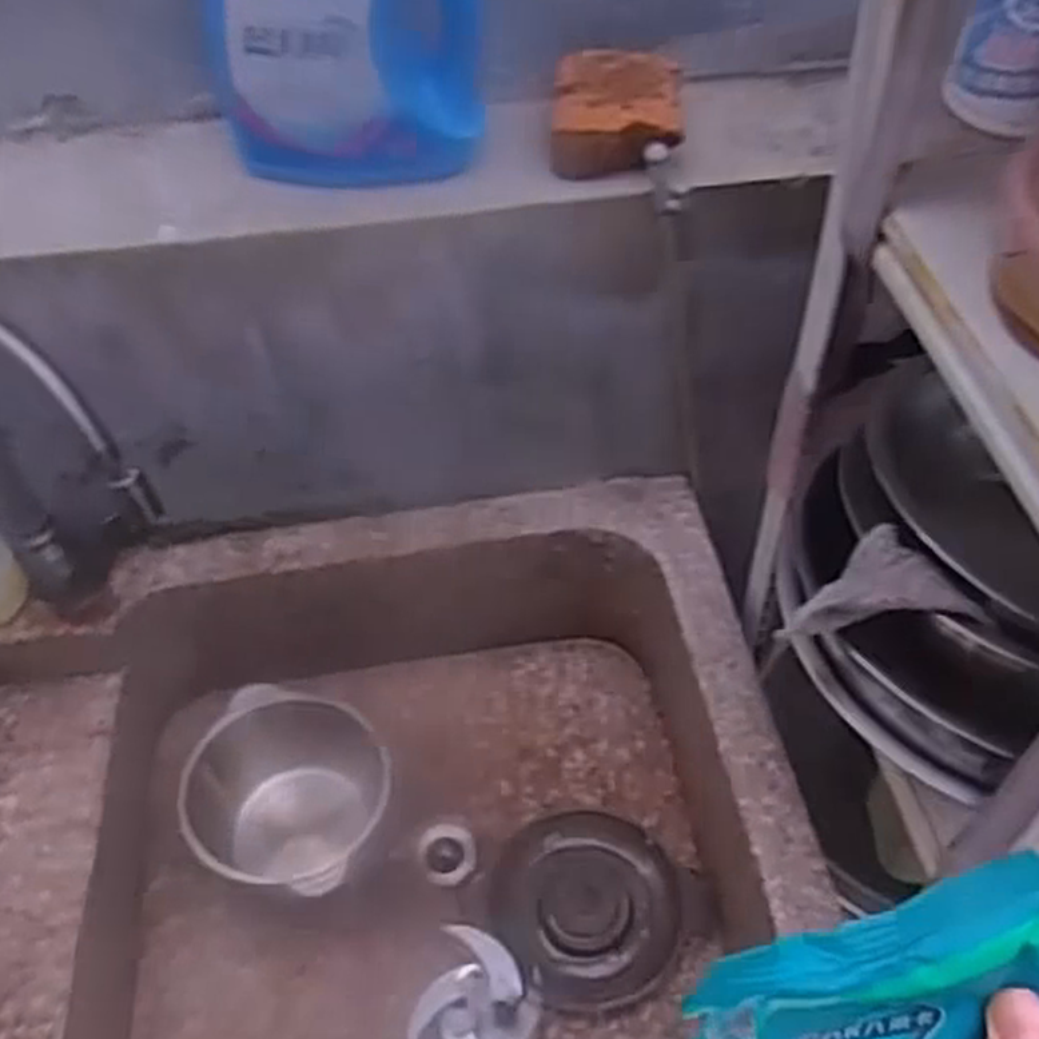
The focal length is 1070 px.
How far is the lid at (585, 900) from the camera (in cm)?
90.5
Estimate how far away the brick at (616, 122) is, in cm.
77.3
